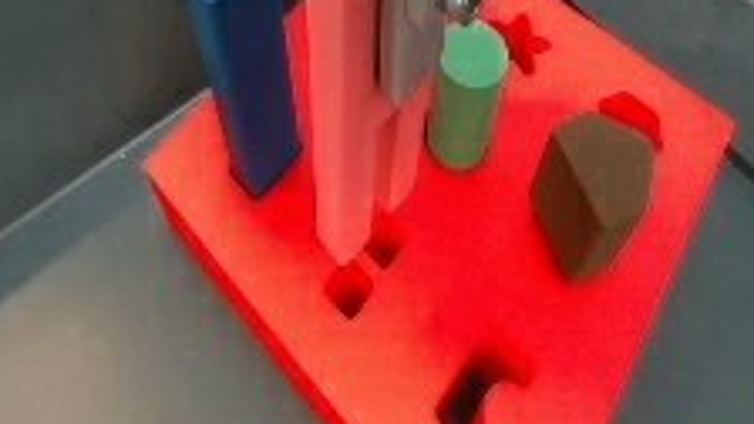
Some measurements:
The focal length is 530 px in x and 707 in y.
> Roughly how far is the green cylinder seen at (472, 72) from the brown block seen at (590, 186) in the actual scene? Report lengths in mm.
They're about 62 millimeters apart.
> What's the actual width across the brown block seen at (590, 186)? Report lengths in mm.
44 millimeters, roughly.
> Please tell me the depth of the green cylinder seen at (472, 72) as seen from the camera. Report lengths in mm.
It's 237 millimeters away.
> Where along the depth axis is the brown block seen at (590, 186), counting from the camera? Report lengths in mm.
That's 209 millimeters.
